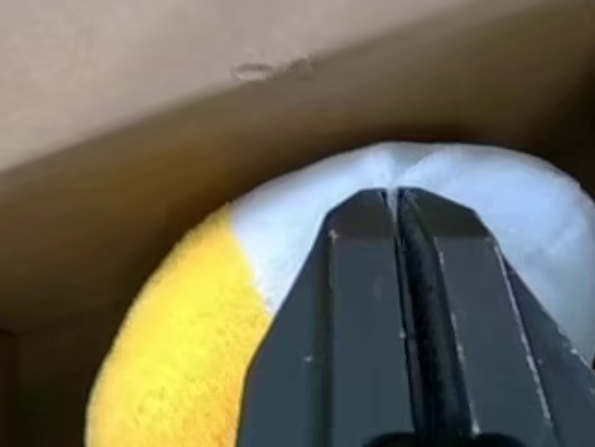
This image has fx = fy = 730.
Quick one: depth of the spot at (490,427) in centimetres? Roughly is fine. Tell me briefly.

6 cm from the camera.

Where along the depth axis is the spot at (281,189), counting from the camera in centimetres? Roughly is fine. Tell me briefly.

11 cm, roughly.

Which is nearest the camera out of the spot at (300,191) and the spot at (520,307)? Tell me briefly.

That's the spot at (520,307).

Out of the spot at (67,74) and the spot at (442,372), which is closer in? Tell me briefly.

Looks like the spot at (442,372).

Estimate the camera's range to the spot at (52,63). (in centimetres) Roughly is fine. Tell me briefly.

About 12 cm from the camera.

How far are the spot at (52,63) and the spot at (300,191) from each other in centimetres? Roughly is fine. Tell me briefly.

~5 cm

